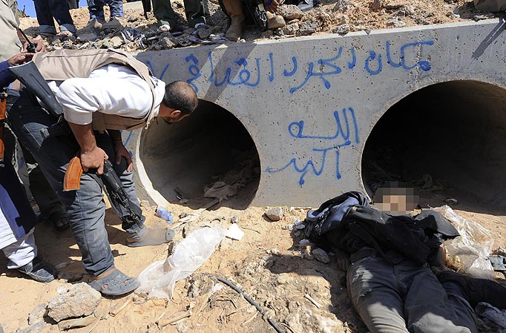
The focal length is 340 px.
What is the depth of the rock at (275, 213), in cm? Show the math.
Endpoints: (264, 213), (283, 213)
Physical size: about 21.1 cm
Apparent size = 283 - 264 = 19 px
Distance = focal length * physical size / apparent size = 340 * 21.1 / 19 = 377.6 cm
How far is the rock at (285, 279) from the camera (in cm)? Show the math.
Endpoints: (276, 279), (294, 279)
Physical size: about 15.0 cm
Apparent size = 294 - 276 = 18 px
Distance = focal length * physical size / apparent size = 340 * 15.0 / 18 = 283.3 cm
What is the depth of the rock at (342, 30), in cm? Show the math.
Endpoints: (333, 32), (349, 28)
Physical size: about 17.7 cm
Apparent size = sqrt((349 - 333)^2 + (32 - 28)^2) = 16 px
Distance = focal length * physical size / apparent size = 340 * 17.7 / 16 = 376.1 cm
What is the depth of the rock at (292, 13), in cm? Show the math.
Endpoints: (276, 12), (303, 13)
Physical size: about 31.3 cm
Apparent size = sqrt((303 - 276)^2 + (13 - 12)^2) = 27 px
Distance = focal length * physical size / apparent size = 340 * 31.3 / 27 = 394.1 cm
